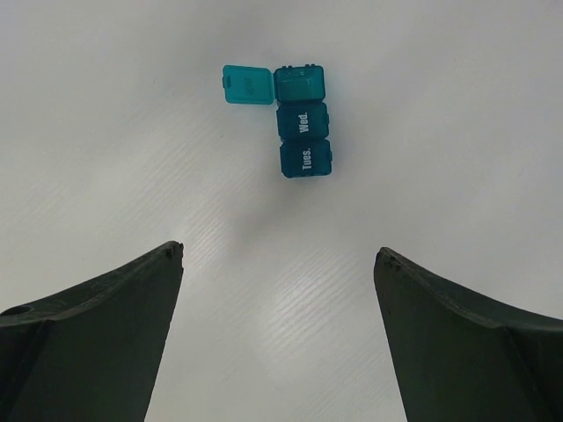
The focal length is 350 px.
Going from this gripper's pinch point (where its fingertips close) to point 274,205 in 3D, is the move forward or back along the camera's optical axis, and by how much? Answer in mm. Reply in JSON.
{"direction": "forward", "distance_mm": 143}

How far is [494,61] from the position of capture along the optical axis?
0.954 feet

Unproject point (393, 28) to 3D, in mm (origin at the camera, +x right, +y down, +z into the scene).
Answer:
(93, -153, 286)

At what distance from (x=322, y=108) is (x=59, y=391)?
0.241 m

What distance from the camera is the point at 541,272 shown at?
303mm

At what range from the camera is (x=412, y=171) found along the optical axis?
0.965ft

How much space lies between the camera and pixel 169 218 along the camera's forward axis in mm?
290

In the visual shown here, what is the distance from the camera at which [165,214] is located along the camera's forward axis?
290mm

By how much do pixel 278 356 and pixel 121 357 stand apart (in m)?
0.225

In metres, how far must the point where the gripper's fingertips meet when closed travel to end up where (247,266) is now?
0.151

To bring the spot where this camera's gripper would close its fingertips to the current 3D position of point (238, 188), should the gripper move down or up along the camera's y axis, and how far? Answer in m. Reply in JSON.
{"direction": "up", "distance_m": 0.037}

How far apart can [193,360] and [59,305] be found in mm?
245

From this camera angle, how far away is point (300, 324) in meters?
0.299

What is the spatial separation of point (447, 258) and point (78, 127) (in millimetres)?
333

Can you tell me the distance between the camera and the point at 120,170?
28.6cm

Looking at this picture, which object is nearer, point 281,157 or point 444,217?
point 281,157

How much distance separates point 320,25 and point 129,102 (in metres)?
0.170

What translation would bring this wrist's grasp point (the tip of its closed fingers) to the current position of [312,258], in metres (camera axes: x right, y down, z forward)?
(0.028, 0.023, 0.147)

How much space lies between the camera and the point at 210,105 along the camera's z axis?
0.937 feet

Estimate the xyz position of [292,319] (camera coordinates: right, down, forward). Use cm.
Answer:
(0.8, 9.5, 29.9)

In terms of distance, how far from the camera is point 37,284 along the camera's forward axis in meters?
0.290

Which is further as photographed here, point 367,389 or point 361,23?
point 367,389

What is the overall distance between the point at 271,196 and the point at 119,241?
134 mm

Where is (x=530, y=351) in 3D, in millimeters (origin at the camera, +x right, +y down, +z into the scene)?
(38, 22, 53)
